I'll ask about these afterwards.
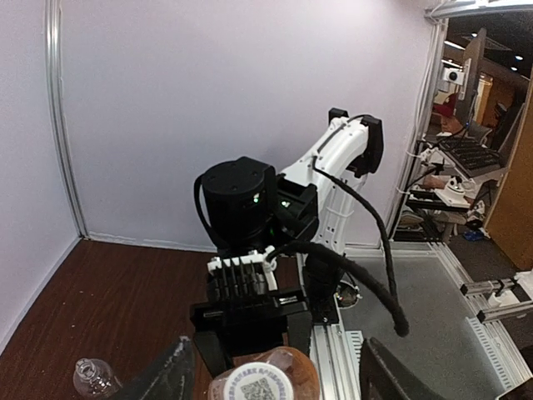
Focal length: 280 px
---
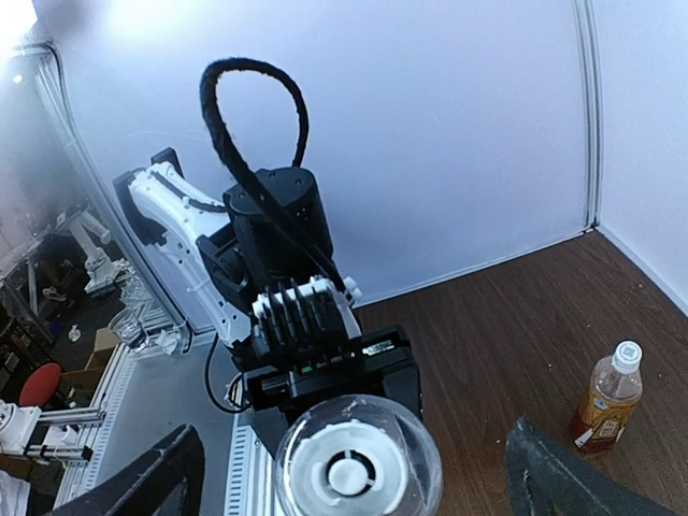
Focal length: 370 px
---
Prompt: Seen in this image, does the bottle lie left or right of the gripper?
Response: right

